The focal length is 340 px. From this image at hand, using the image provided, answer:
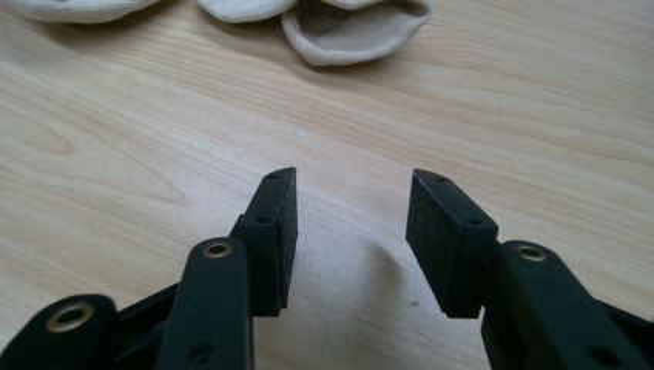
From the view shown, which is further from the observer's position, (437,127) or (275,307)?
(437,127)

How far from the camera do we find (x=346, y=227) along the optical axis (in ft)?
0.40

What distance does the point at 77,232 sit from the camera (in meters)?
0.11

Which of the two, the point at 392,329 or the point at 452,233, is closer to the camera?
the point at 452,233

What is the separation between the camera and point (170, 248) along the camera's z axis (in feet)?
0.36

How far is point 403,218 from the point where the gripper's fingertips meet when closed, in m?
0.03

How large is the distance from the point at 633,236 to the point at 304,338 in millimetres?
139

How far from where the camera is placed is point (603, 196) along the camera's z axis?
145mm

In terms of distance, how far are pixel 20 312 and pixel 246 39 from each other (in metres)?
0.14

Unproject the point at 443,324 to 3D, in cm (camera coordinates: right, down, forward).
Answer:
(3.8, 4.5, 10.8)

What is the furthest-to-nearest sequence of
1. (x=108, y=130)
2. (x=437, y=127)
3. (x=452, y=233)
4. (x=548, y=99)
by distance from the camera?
(x=548, y=99) > (x=437, y=127) > (x=108, y=130) > (x=452, y=233)

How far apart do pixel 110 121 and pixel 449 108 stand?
15.0 cm

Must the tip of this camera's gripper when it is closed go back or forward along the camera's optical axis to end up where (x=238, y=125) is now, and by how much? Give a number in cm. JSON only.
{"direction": "forward", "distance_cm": 2.8}

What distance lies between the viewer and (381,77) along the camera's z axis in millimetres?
169

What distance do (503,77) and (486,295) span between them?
151 millimetres

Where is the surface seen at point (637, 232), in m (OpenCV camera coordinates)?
(0.129, 0.020, 0.138)

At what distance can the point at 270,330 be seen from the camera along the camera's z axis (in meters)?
0.10

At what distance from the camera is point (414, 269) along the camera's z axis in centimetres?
11.6

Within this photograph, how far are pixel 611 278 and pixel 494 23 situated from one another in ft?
0.53

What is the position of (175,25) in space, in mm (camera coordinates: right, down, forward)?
(-77, -82, 171)

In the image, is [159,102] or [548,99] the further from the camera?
[548,99]

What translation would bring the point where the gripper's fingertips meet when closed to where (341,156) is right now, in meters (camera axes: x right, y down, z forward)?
(-0.003, -0.018, 0.026)

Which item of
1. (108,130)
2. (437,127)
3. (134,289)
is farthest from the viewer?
(437,127)

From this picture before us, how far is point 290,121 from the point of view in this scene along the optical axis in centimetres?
14.5

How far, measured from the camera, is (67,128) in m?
0.13

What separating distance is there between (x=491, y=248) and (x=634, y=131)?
165 mm

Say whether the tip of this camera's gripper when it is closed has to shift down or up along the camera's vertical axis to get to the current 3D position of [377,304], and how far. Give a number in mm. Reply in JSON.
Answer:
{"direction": "down", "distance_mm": 32}
